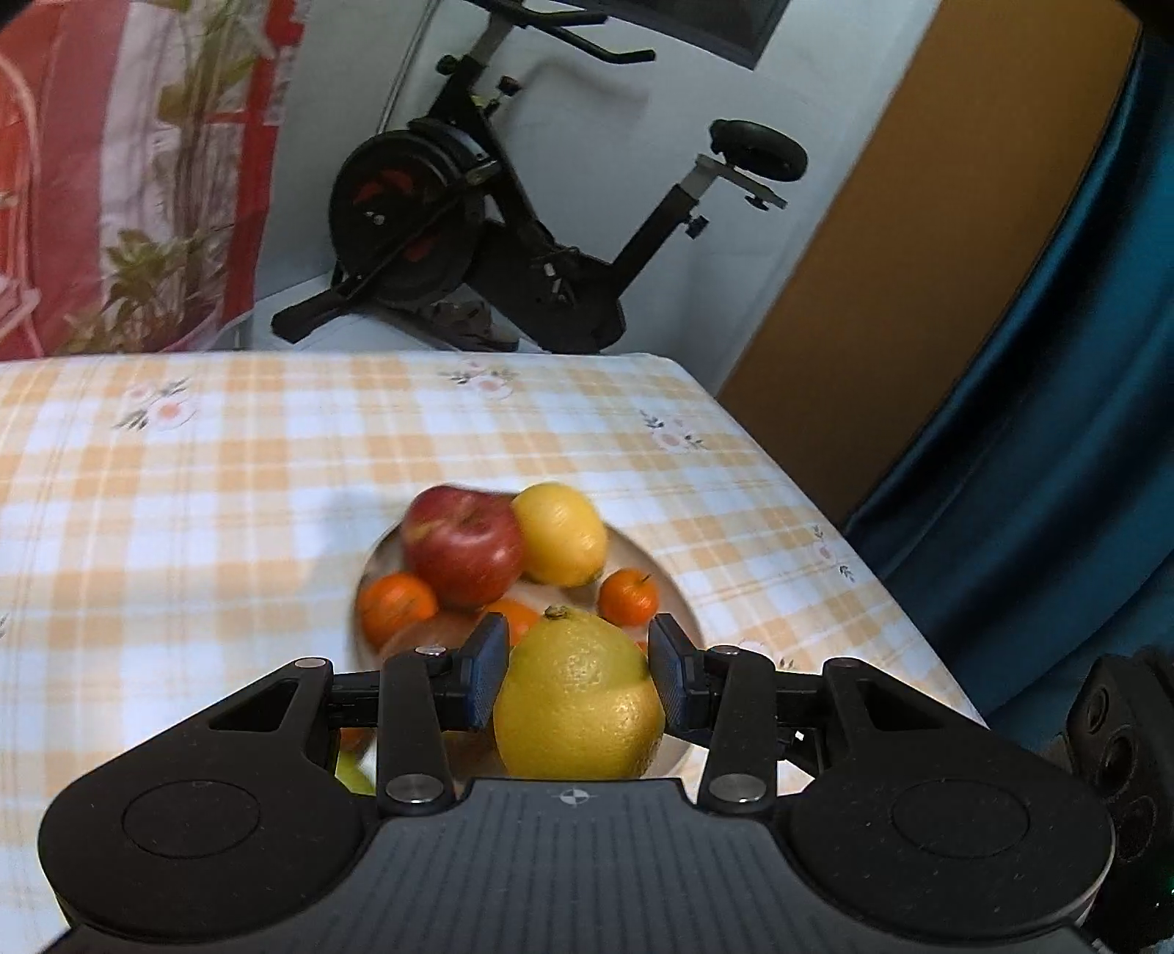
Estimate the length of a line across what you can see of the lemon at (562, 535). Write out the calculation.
Actual span ≈ 6.1 cm
Edge pixels: (553, 482), (571, 588)
Span in pixels = sqrt((571 - 553)^2 + (588 - 482)^2) = 108 px
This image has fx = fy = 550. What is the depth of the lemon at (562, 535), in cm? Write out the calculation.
Depth = focal length * actual span / span in pixels = 550 * 6.1 / 108 = 31.1 cm
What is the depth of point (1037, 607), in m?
0.452
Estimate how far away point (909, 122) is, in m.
0.518
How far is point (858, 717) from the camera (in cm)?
7.1
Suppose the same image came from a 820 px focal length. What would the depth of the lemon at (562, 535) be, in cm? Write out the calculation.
Depth = focal length * actual span / span in pixels = 820 * 6.1 / 108 = 46.3 cm
